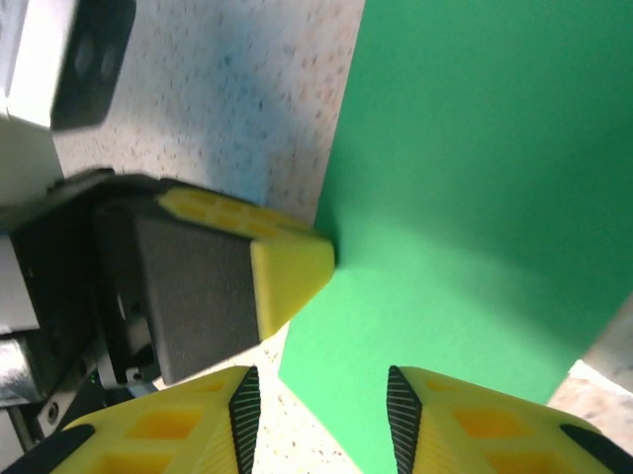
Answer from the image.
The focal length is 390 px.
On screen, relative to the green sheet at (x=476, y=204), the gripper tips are lower.
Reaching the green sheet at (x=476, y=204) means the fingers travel 4.2 centimeters to the right, 3.4 centimeters up and 3.2 centimeters forward.
